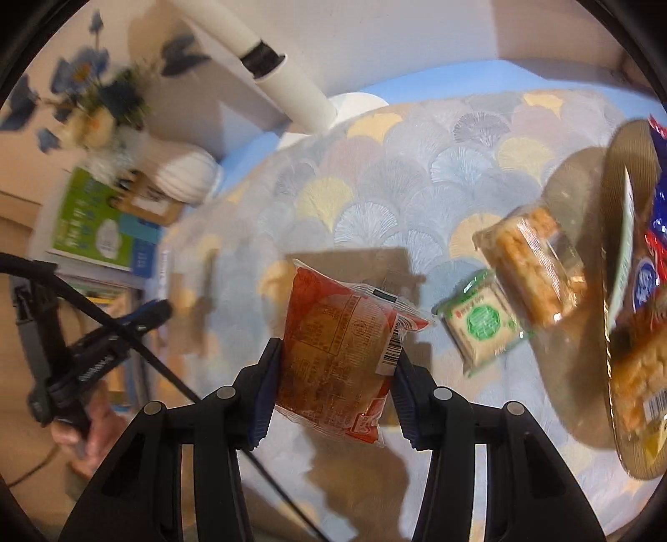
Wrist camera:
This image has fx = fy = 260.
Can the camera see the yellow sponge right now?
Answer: no
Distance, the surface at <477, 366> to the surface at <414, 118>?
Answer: 21.9 cm
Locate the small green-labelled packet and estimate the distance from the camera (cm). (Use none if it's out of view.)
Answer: <484, 321>, 14.7 cm
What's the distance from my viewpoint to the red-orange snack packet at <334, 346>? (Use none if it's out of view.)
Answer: 10.0 cm
